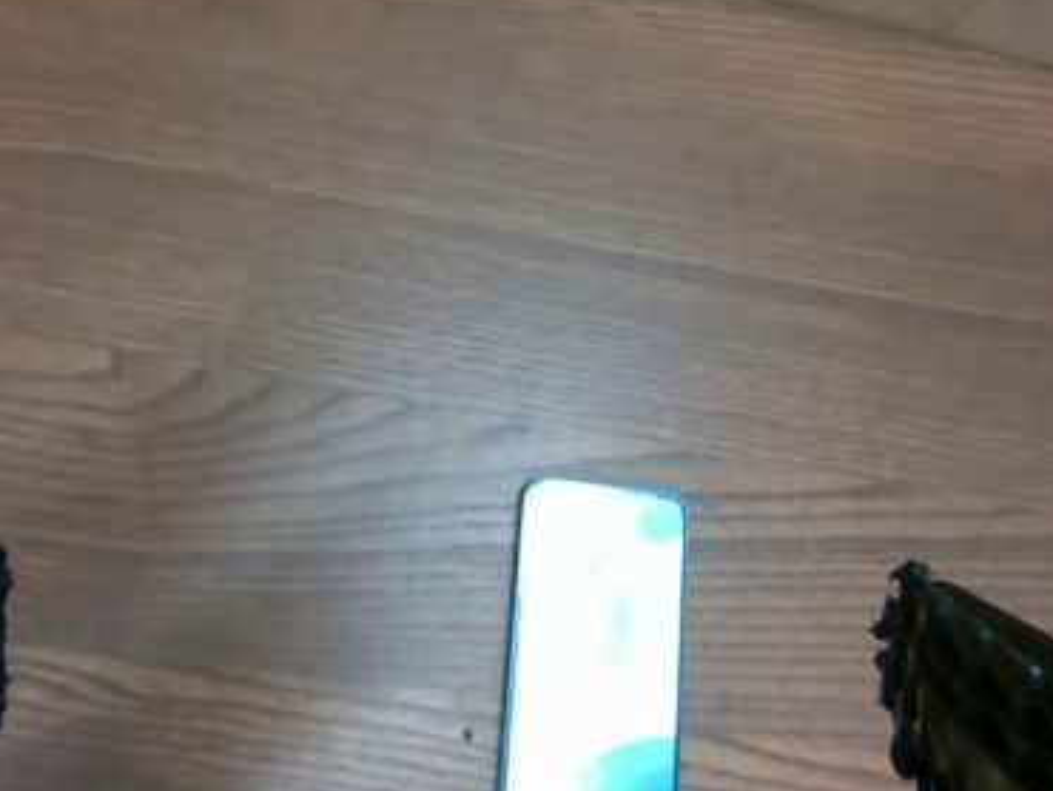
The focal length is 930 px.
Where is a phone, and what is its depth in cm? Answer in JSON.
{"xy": [601, 536], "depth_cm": 40.4}
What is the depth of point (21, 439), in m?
0.38
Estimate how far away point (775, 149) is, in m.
0.48
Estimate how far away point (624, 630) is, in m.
0.40
